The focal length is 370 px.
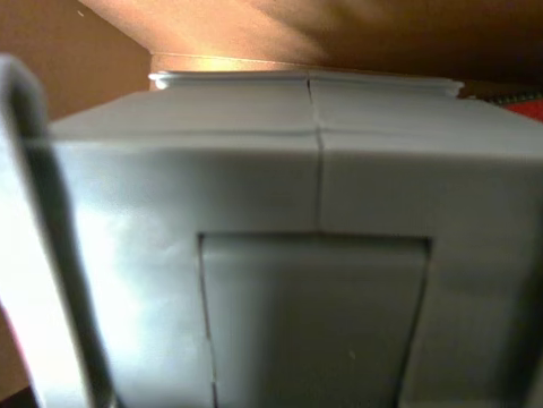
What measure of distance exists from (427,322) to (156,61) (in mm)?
130

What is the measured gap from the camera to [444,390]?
0.059 metres

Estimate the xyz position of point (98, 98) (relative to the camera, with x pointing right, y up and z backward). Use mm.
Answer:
(-57, 35, -125)

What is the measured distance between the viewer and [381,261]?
0.050 meters

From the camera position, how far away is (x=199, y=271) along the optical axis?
5.2 centimetres

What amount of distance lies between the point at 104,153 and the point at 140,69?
0.339 ft

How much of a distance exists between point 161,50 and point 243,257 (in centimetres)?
11.1

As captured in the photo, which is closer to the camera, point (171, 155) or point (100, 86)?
point (171, 155)

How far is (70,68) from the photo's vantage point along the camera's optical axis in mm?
113

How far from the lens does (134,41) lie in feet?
0.426

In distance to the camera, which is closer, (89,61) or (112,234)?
(112,234)

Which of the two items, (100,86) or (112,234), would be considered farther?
(100,86)

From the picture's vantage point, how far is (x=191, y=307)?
0.054 m

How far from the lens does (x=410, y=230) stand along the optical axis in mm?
48

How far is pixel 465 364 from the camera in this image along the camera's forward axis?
0.056 meters

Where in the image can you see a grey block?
[276,180]

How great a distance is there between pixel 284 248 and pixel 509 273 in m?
0.032

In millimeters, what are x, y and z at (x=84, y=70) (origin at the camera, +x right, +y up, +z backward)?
(-58, 41, -118)
